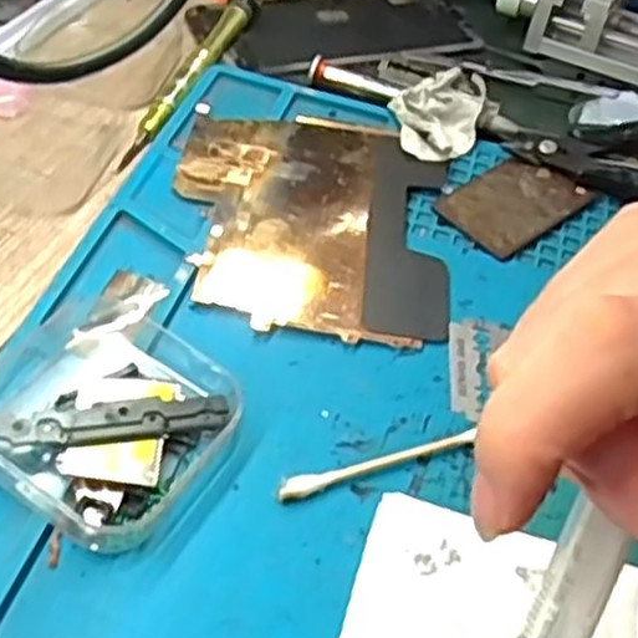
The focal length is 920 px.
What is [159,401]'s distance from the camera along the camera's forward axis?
0.874 ft

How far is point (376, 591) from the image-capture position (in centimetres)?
24.3

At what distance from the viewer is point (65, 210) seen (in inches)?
13.24

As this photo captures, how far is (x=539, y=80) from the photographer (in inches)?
16.59

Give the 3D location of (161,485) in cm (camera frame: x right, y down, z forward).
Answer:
(-4.3, 4.5, 25.4)

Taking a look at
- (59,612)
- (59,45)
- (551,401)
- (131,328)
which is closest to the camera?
(551,401)

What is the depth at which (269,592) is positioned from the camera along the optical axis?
0.798ft

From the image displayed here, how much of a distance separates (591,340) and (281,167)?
0.21 m

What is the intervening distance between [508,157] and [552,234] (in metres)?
0.04

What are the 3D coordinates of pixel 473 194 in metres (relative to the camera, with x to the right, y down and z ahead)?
(0.060, -0.049, 0.358)

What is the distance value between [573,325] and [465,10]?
34.7 centimetres

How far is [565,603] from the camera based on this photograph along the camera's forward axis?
198mm

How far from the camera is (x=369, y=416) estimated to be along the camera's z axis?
285 mm

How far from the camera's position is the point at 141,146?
363 mm

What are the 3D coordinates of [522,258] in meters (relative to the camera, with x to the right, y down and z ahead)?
(0.075, -0.023, 0.340)

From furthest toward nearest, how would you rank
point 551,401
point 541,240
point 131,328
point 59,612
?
point 541,240 > point 131,328 > point 59,612 > point 551,401

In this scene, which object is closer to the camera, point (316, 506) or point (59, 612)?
point (59, 612)

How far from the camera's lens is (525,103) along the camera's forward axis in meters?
0.41

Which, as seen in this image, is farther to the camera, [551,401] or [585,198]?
[585,198]

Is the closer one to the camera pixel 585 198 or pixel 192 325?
pixel 192 325

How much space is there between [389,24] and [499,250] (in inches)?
6.52

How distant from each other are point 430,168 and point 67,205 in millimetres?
142

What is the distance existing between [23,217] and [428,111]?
6.66 inches
